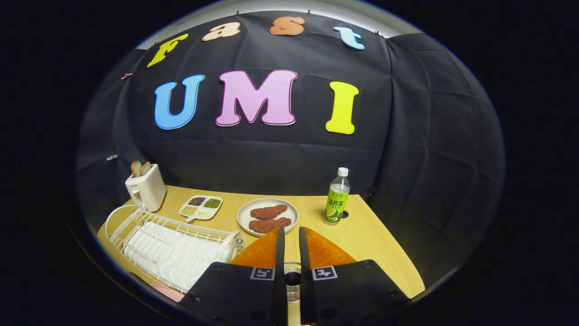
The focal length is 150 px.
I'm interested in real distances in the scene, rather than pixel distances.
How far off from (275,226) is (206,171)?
17.62 inches

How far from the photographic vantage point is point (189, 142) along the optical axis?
21.69 inches

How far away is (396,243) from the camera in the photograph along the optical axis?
30.4 cm

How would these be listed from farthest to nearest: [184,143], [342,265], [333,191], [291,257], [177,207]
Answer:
[184,143] → [177,207] → [333,191] → [291,257] → [342,265]

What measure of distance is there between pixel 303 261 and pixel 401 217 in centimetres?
78.4

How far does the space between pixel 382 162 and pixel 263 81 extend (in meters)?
0.771

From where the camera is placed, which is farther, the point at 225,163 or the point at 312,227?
the point at 225,163

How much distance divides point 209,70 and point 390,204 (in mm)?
1205

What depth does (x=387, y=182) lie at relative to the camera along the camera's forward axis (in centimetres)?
70.9

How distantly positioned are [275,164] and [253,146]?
0.133 meters

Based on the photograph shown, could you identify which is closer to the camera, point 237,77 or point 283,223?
point 283,223

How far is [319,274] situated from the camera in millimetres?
60

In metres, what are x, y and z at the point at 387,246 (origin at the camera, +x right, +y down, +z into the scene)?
(0.269, 0.252, 0.303)

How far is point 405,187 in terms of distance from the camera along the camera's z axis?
23.02 inches

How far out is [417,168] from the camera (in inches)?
20.39

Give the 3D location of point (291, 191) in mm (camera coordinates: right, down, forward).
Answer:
(-7, 123, 703)

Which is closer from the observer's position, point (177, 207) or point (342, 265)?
point (342, 265)

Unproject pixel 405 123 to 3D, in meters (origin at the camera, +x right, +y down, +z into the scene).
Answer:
(0.569, -0.261, 0.559)

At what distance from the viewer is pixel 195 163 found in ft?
1.934

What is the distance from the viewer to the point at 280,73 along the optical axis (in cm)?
51.3

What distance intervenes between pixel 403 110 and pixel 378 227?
66.4 centimetres

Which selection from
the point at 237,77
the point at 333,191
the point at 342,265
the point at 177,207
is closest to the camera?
the point at 342,265

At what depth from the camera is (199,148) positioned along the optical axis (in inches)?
22.45
